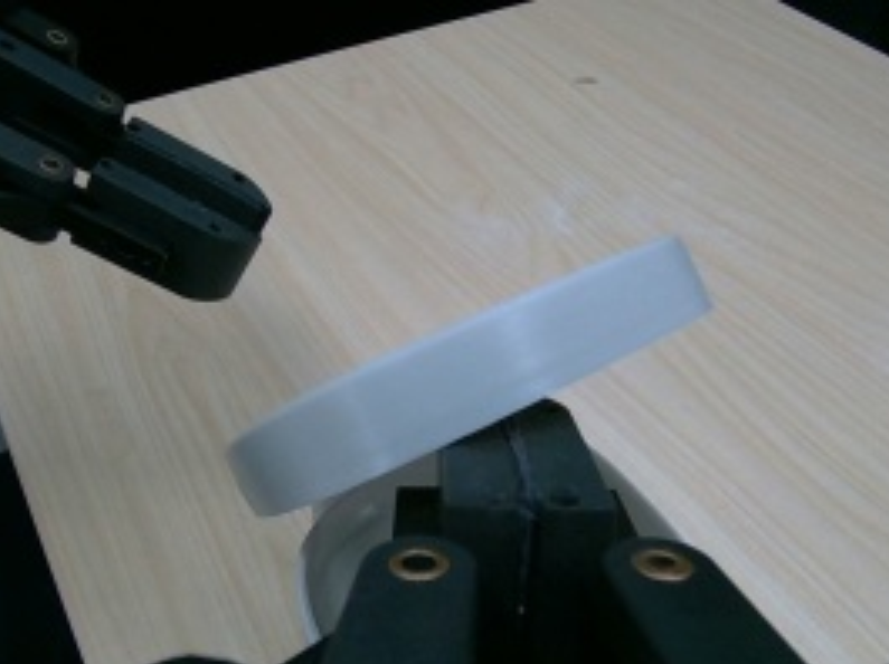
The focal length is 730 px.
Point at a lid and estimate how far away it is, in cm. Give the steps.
Location: (474, 373)
Edge pixels: (446, 329), (488, 421)
Apparent size = √((488 − 446)² + (421 − 329)²) = 101 px
Actual size ≈ 1.3 cm
Depth = focal length × actual size / apparent size = 730 × 1.3 / 101 = 9.4 cm
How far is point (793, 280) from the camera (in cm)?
35.4
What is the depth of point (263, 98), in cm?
43.6
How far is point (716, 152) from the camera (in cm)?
42.2
